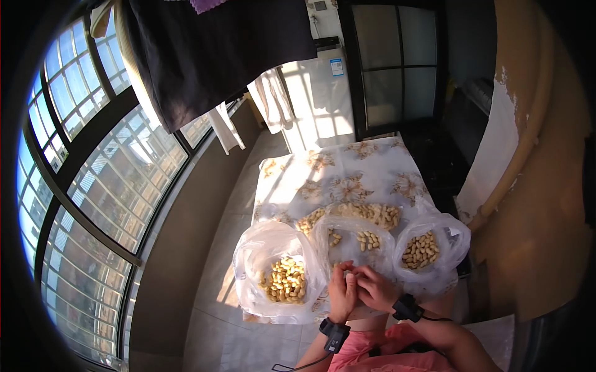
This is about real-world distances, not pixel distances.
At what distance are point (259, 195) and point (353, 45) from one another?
3.308 feet

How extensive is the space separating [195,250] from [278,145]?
125.3 centimetres

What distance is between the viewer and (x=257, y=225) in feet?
1.44

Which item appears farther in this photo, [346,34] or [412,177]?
[346,34]

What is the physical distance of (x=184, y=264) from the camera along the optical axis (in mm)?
960

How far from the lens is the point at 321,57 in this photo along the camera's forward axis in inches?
36.27

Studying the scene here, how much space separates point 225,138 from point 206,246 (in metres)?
0.79

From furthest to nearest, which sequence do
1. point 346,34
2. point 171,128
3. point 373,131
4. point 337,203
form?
point 373,131, point 346,34, point 337,203, point 171,128

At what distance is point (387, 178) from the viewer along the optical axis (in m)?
0.61

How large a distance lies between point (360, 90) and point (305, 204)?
0.91 m

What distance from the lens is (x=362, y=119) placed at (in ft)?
4.21

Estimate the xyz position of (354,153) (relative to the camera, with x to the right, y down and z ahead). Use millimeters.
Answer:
(181, -112, 727)

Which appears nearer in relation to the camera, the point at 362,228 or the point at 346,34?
the point at 362,228

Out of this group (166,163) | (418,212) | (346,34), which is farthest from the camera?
(166,163)

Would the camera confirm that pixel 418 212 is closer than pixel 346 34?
Yes

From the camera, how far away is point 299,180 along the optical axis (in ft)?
2.30

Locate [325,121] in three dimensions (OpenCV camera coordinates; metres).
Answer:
(0.117, -0.413, 1.251)

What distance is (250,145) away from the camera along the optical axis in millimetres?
1911

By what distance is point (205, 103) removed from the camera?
1.091ft

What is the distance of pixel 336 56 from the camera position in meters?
0.92

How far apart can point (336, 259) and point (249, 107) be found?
1866 millimetres

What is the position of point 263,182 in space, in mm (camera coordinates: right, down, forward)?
(-180, 0, 746)

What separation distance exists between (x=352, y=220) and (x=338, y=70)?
0.94m
